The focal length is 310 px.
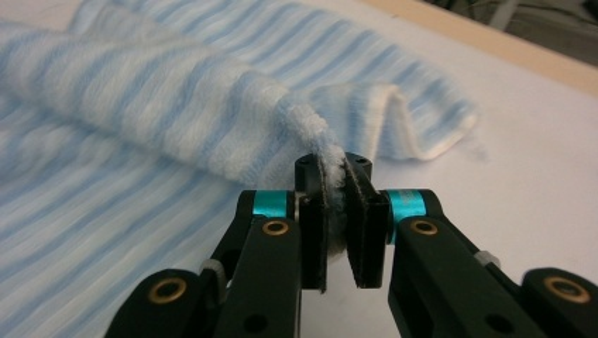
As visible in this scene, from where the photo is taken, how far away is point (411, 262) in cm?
6.3

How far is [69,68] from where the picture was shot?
0.153 m

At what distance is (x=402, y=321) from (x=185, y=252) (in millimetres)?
90

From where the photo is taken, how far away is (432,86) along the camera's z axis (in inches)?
7.34

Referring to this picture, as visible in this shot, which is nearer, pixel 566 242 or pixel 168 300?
pixel 168 300

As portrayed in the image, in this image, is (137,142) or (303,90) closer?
(137,142)

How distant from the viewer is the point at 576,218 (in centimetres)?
14.1

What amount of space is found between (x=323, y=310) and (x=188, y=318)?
0.080m

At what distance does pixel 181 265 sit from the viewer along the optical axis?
4.80 inches

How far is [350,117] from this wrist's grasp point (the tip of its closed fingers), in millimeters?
45

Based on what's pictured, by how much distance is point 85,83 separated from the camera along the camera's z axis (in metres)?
0.152

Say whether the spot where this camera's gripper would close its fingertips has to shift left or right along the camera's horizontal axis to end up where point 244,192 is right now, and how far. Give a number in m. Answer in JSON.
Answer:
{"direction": "left", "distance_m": 0.024}

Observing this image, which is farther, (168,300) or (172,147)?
(172,147)

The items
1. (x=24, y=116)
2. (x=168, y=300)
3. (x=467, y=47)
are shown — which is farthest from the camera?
(x=467, y=47)

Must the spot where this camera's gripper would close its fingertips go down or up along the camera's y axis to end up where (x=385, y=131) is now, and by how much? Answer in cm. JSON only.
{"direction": "up", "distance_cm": 2.5}

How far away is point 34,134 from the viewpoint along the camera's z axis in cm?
15.3

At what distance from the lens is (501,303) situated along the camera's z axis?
0.159 feet

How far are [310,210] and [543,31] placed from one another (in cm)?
183.2

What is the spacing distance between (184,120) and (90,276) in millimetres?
77

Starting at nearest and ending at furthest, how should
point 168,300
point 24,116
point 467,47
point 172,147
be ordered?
point 168,300
point 172,147
point 24,116
point 467,47

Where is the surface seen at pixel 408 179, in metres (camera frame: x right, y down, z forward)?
(0.054, 0.005, 0.152)

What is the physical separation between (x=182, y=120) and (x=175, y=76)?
2.4 centimetres

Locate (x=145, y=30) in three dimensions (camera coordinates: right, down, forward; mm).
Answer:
(-104, -94, 207)

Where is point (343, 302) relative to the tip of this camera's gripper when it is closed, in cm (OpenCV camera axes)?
(0.9, 4.5, 0.6)

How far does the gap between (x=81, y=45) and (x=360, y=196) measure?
6.71 inches

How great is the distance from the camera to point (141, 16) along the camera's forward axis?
0.212m

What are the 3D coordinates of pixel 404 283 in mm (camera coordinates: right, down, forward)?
(24, 26, 69)
